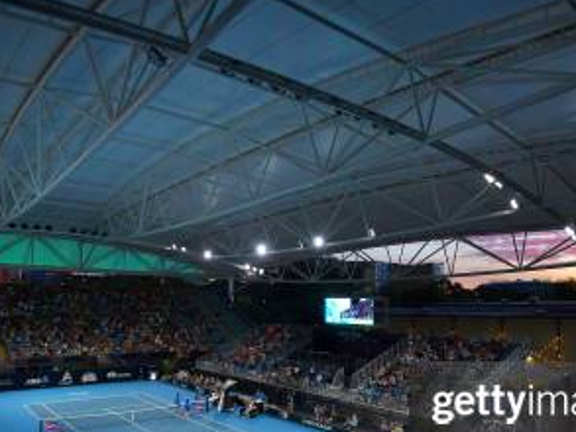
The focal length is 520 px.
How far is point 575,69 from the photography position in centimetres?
906

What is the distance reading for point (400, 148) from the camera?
1348 cm

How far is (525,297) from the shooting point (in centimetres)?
2891

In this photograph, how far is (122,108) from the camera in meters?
9.39

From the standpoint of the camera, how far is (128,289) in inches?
1718

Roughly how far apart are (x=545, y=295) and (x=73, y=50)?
26975mm

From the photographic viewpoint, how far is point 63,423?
2419cm

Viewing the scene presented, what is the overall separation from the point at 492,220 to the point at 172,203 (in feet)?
40.3

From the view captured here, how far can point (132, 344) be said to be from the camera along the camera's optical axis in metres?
39.0

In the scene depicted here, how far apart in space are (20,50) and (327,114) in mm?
6122

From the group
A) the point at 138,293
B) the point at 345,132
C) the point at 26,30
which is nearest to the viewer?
the point at 26,30

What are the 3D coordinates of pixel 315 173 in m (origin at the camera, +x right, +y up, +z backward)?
(0.79, 1.09, -14.75)

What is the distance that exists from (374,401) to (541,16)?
18.7 m

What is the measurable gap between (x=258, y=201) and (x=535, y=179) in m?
7.57

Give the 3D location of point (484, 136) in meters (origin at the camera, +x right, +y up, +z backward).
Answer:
(4.62, 1.78, -12.32)

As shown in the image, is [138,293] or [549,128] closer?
[549,128]

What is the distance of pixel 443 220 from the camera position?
55.9ft

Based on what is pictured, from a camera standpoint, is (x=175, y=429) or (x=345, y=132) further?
(x=175, y=429)

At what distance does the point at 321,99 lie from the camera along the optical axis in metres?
9.30

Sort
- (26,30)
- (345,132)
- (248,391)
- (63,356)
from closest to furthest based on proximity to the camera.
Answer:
(26,30) → (345,132) → (248,391) → (63,356)

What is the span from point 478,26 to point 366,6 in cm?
176

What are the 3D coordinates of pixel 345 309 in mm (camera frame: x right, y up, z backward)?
(3772, -6257, -33206)

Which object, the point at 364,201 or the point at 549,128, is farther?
the point at 364,201
